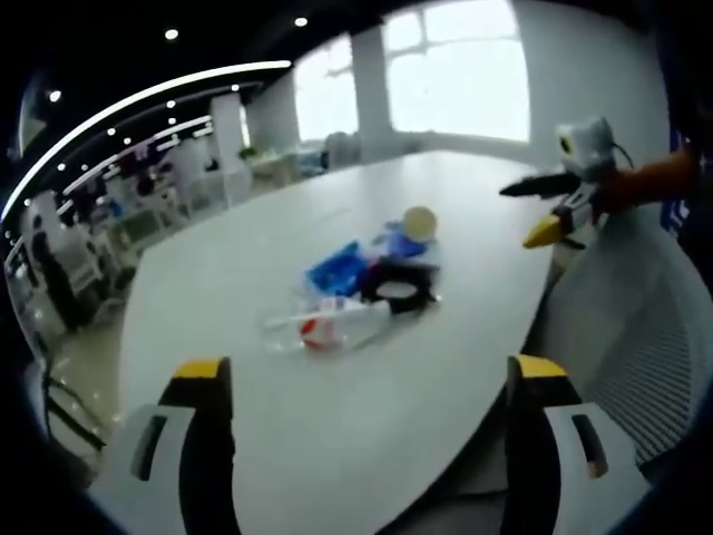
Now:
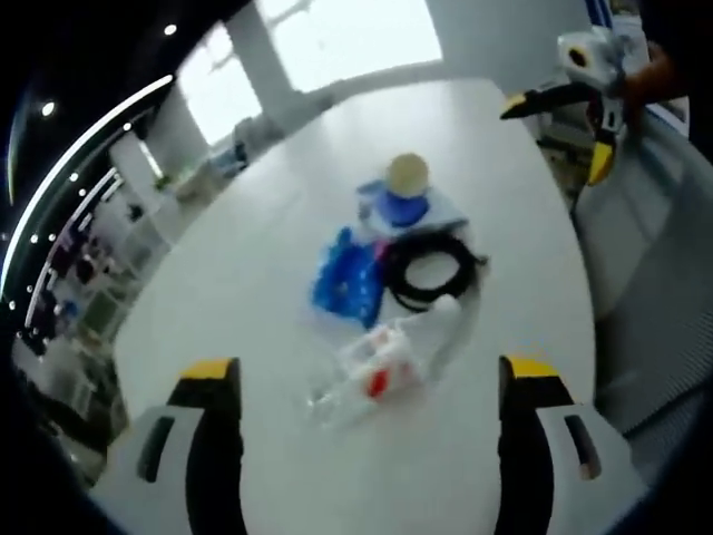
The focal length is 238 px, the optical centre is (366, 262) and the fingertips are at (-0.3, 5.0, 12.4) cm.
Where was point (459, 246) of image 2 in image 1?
[424, 284]
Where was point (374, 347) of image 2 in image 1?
[320, 308]
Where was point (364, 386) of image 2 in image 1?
[299, 326]
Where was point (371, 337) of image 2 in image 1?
[322, 302]
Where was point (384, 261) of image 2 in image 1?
[368, 272]
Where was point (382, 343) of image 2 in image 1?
[326, 308]
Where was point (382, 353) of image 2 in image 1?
[322, 313]
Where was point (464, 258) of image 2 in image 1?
[422, 291]
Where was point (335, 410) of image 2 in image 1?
[279, 336]
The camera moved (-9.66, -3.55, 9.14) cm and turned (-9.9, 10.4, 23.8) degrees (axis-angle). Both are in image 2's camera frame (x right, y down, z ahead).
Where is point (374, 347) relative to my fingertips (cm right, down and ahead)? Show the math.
Same point in image 1: (320, 308)
Lens distortion: small
Without the rotation = (320, 308) rotated by (9.9, -10.4, -23.8) degrees = (291, 292)
Shift in x = 291 - 374 = -83 px
Pixels from centre = 291 - 366 = -75 px
Depth = (focal length * move right - pixels from centre * move ahead) / shift = (238 * (-9.66) - (-75) * 9.14) / (-83) = (-2299.08 - (-685.5)) / (-83) = -1613.58 / (-83) = 19.4 cm
Right of the camera ≈ 0.8 cm
Down from the camera ≈ 7.3 cm
From the fingertips = (right, down, depth) - fingertips = (0.8, 7.3, 19.4) - (-0.3, 5.0, 12.4) = (1.1, 2.3, 7.0) cm
Between the fingers? no
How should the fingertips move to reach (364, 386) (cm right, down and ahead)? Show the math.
Same point in image 1: (299, 326)
Lens distortion: small
Without the rotation = (299, 326) rotated by (9.9, -10.4, -23.8) degrees = (279, 318)
Shift in x = 279 - 364 = -85 px
Pixels from centre = 279 - 366 = -87 px
Depth = (focal length * move right - pixels from centre * move ahead) / shift = (238 * (-9.66) - (-87) * 9.14) / (-85) = (-2299.08 - (-795.18)) / (-85) = -1503.9 / (-85) = 17.7 cm
Right of the camera ≈ -0.1 cm
Down from the camera ≈ 10.3 cm
From the fingertips = (right, down, depth) - fingertips = (-0.1, 10.3, 17.7) - (-0.3, 5.0, 12.4) = (0.2, 5.3, 5.3) cm
Between the fingers? no
